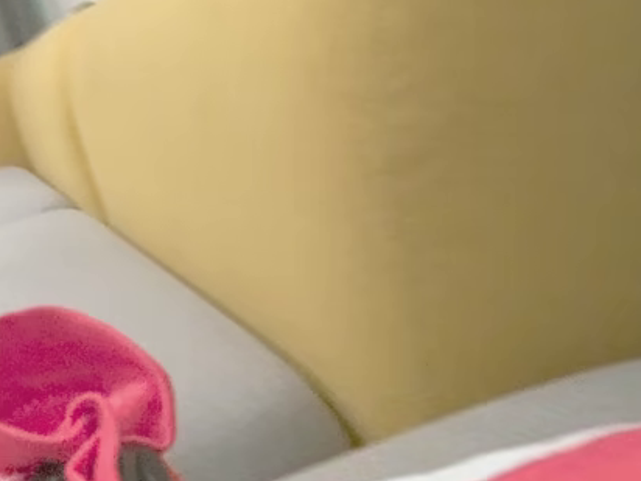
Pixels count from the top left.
Prompt: What's the camera's distance to the point at 213,416? I need it in meters. Roughly is fine.
Response: 0.55

Prompt: The point at 185,277 or the point at 339,480: which one is farther away from the camera?
Response: point at 185,277

Prompt: What depth does the camera see the point at 549,386 at? I need it in meters. Roughly is fine.
Response: 0.48

Prompt: Going by depth from the camera, is the point at 235,44 the nearer one relative to the point at 366,143? Return a boolean.
Response: false

Prompt: Quick one: depth of the point at 531,394? I need it in meters. Roughly is fine.
Response: 0.47

Prompt: Quick check: how far is the point at 339,480 from the point at 366,143? I need it in meters. Roughly is fine.
Response: 0.20

